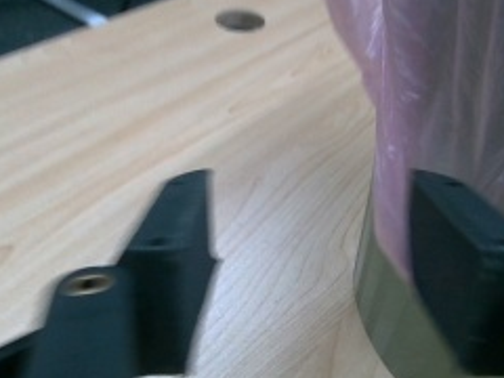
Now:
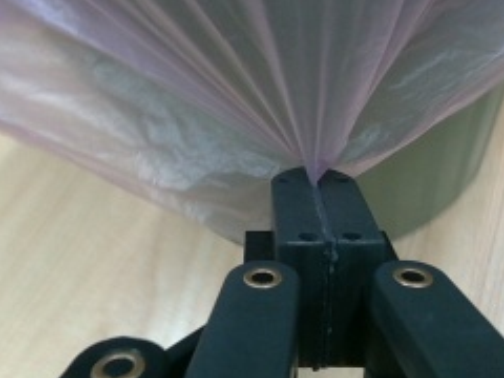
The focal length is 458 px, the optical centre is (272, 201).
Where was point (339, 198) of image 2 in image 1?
on the gripper
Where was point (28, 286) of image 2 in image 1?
hidden
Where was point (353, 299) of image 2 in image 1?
on the gripper
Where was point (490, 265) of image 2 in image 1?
out of view
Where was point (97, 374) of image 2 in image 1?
on the gripper
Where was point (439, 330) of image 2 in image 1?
on the gripper
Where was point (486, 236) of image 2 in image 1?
out of view
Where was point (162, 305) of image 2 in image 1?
out of view
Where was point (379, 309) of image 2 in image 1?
on the gripper
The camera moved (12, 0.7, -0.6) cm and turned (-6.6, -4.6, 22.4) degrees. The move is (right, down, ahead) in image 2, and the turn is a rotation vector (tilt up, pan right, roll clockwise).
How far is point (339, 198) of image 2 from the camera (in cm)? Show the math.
Match in image 1: it moves with the camera, so can't triangulate
Estimated depth ~ 10.2 cm
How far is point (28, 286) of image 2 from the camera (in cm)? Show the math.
Match in image 1: hidden, so can't triangulate
Estimated depth ~ 22.3 cm
